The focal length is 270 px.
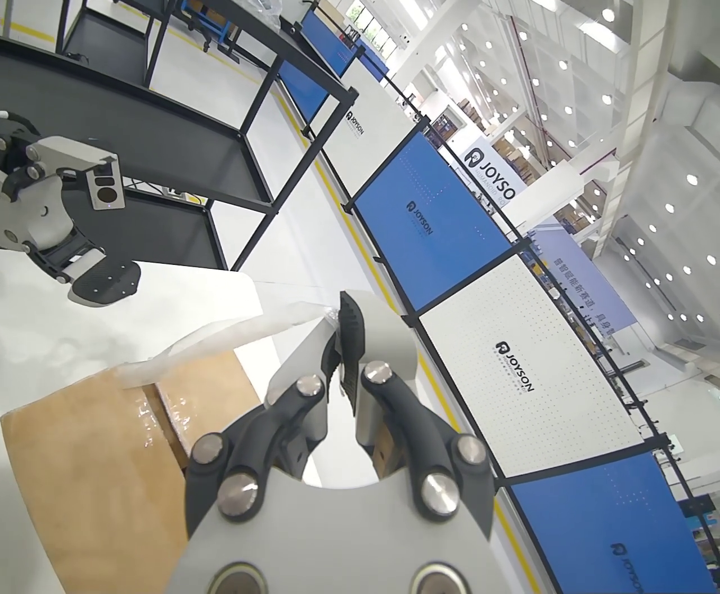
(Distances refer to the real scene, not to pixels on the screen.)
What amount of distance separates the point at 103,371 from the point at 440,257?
217.0 cm

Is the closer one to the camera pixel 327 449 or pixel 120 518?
pixel 120 518

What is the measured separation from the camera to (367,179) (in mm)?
2613

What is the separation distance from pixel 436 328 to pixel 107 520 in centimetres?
213.6

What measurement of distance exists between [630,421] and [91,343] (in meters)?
2.425

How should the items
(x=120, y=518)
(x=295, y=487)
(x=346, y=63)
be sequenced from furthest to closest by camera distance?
(x=346, y=63), (x=120, y=518), (x=295, y=487)

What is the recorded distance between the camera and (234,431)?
7.8 centimetres

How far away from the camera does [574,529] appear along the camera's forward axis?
166.8 centimetres

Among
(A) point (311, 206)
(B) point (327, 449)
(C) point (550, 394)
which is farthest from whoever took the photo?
(A) point (311, 206)

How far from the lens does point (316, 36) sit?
314.9 cm

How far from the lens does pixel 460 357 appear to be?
6.739 feet

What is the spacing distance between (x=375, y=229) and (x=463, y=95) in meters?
4.657

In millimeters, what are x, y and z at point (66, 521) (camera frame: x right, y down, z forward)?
(-242, 186, 216)

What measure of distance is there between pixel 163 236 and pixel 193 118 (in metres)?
0.380

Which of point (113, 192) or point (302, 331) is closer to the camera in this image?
point (113, 192)

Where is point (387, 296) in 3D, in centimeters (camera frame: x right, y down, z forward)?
(30.7, -2.6, 223.4)

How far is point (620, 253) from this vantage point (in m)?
4.673

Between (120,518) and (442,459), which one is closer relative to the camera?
(442,459)

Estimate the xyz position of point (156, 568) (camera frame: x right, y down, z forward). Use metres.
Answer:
(-0.174, 0.241, 0.236)

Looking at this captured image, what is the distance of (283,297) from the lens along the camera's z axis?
1.513 metres

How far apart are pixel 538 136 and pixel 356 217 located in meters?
4.498

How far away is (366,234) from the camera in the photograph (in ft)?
8.691

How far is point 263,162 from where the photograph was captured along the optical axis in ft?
7.306
